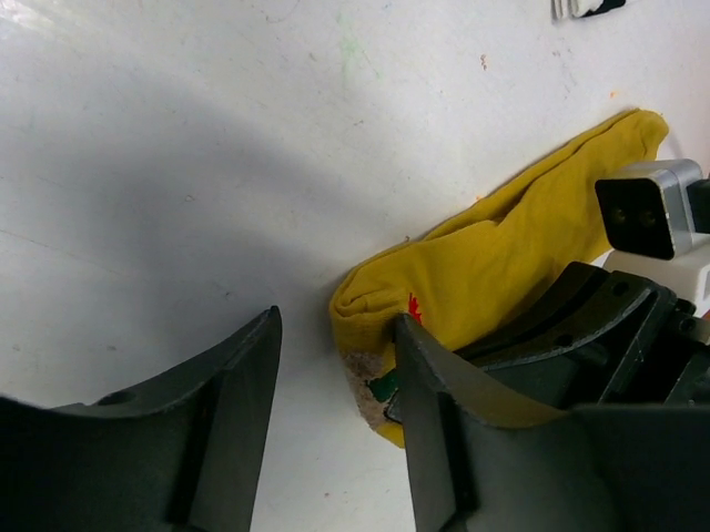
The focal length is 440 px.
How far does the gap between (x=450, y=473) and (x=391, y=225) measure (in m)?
0.117

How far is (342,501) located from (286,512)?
1.29 inches

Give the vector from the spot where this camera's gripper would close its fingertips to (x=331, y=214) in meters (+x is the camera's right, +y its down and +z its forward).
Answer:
(-0.002, -0.037, 0.003)

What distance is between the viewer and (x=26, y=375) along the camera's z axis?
113 millimetres

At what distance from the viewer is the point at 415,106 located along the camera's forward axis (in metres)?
0.158

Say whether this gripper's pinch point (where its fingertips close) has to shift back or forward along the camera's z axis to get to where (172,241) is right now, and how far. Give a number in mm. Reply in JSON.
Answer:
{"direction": "back", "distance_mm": 26}

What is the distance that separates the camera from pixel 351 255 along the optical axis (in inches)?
6.44

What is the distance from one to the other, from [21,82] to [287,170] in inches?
2.69

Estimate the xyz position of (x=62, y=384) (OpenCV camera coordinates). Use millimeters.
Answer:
(-81, 32, 119)

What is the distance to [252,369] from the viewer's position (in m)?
0.111

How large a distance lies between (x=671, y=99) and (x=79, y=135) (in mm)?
324

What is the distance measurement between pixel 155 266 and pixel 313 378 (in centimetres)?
7.8

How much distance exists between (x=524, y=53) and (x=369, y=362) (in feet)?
0.469

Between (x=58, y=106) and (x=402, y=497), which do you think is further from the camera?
(x=402, y=497)

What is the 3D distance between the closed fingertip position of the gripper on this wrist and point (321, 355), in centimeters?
2.9

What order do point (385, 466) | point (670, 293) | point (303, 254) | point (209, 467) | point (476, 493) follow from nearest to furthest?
point (476, 493), point (209, 467), point (303, 254), point (670, 293), point (385, 466)

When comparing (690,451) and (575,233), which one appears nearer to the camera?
(690,451)

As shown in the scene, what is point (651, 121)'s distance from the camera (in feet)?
0.805

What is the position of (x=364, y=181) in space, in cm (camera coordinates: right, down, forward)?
(0.4, -3.1, 15.6)

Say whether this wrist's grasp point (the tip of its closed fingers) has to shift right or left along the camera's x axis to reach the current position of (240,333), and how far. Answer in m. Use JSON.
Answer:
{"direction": "left", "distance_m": 0.025}

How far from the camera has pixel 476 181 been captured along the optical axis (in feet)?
0.624

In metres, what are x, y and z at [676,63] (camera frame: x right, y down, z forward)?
(0.194, -0.124, 0.259)

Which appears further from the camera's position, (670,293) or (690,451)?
(670,293)

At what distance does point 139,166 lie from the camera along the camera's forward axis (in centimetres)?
11.2

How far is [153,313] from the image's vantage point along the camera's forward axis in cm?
12.8

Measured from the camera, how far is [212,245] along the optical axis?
131 mm

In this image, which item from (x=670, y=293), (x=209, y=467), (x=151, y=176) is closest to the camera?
(x=209, y=467)
